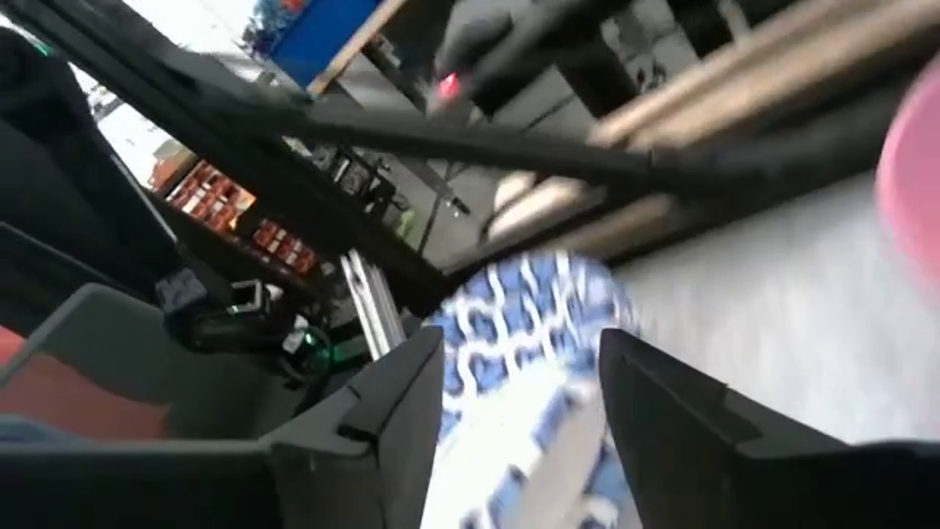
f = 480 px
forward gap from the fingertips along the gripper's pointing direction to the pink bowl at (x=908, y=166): 6.3 cm
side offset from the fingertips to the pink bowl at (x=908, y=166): right 13.3 cm
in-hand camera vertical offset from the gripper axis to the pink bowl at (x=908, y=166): up 3.3 cm
